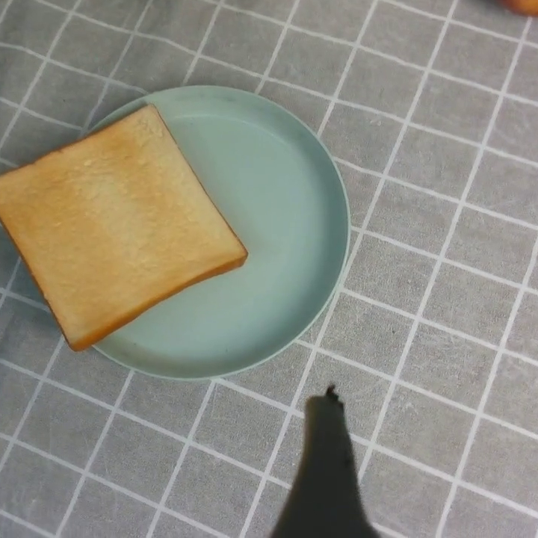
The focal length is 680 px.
Compute the norm of the vector from the slice seen at (120, 232) to the plate seen at (223, 326). Roughly is fine.
=> ~83 millimetres
I'm about to grab the slice seen at (120, 232). How wide is it? Roughly is fine.
=> ~110 millimetres
Can you tell how far the plate seen at (223, 326) is from the camera? Roughly is fine.
=> ~408 millimetres
